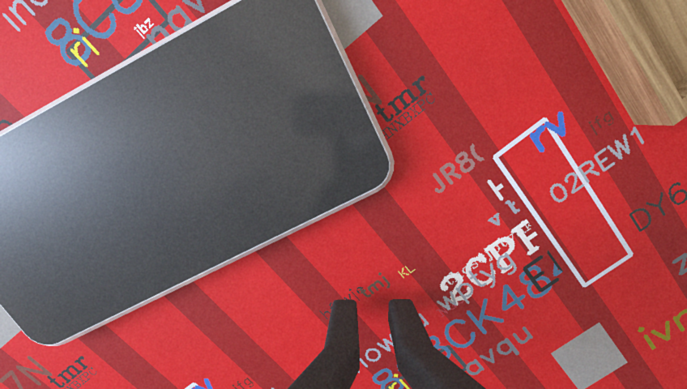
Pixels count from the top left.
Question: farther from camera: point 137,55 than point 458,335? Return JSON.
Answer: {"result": false}

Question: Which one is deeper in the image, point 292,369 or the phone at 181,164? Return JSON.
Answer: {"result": "point 292,369"}

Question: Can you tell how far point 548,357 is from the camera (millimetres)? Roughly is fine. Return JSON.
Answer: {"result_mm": 139}

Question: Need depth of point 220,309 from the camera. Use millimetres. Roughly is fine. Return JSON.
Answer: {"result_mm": 130}

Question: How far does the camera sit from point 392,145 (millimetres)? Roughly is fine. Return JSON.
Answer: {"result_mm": 117}

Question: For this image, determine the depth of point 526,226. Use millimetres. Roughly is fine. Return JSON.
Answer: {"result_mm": 125}

